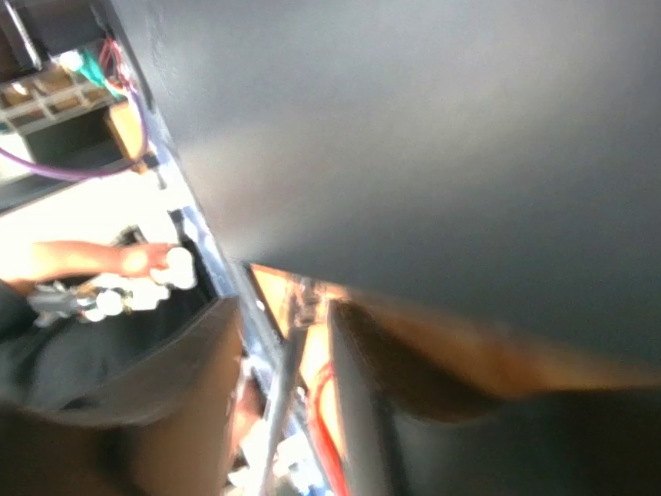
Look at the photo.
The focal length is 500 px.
the point at [441, 38] z-depth - 0.058m
range to the point at [392, 461] - 0.067m
spatial distance the point at [38, 133] to the point at [632, 465] - 5.207m
camera depth of the point at [100, 305] - 0.959m
the point at [3, 55] range from camera - 0.377m
